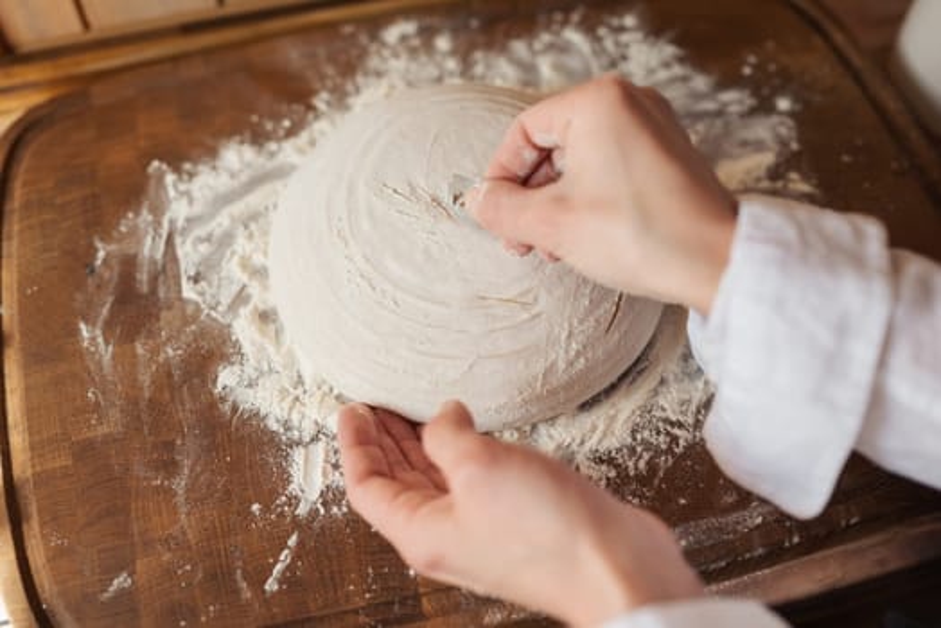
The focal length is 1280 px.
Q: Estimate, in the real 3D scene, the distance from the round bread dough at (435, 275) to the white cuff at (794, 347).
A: About 205 millimetres
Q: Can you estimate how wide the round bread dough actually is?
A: About 201 millimetres
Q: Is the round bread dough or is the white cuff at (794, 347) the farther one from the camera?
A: The round bread dough
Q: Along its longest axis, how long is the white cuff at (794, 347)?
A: About 138 millimetres
